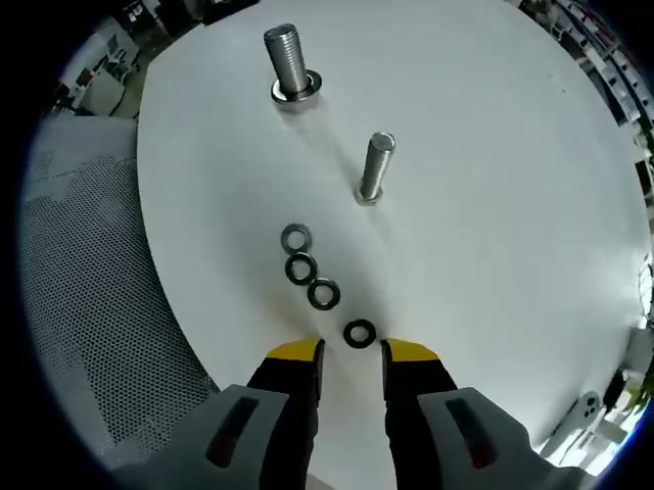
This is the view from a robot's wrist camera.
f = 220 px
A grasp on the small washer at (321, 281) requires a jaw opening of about 2 cm.
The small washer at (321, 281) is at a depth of 12 cm.
